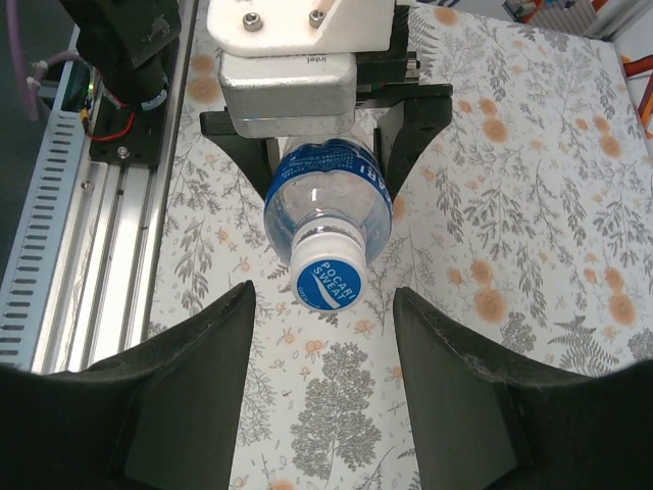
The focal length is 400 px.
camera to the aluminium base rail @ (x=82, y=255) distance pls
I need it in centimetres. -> I'd say 39.9 cm.
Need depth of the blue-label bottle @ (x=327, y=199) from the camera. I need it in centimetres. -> Looks like 17.7 cm.
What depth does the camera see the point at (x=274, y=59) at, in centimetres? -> Depth: 11.9 cm.
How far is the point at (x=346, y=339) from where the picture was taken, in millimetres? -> Close to 428 mm.
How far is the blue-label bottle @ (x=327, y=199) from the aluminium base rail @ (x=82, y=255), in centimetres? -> approx 33.3 cm
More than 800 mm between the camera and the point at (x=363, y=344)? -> no
